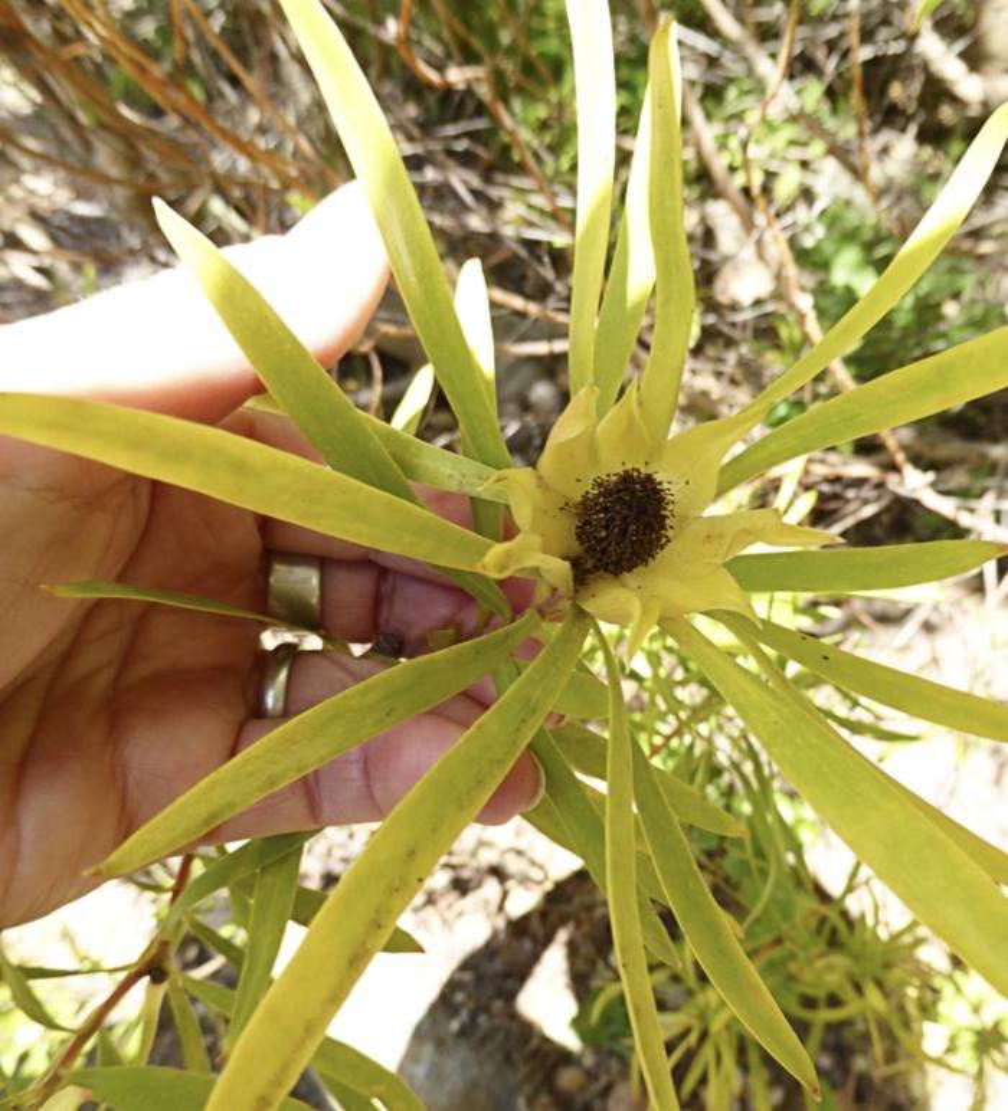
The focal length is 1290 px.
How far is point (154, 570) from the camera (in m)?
0.362
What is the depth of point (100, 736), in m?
0.353
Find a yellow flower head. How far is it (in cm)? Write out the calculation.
Pixel: (634, 518)
Endpoints: (490, 484), (833, 541)
Apparent size = √((833 - 490)² + (541 - 484)²) = 348 px
True size ≈ 7.1 cm
Depth = focal length · true size / apparent size = 1290 · 7.1 / 348 = 26.3 cm
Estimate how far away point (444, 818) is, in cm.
22.4
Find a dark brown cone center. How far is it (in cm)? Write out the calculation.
Pixel: (622, 521)
Endpoints: (583, 576), (655, 475)
Apparent size = √((655 - 583)² + (576 - 475)²) = 124 px
True size ≈ 2.5 cm
Depth = focal length · true size / apparent size = 1290 · 2.5 / 124 = 26.0 cm
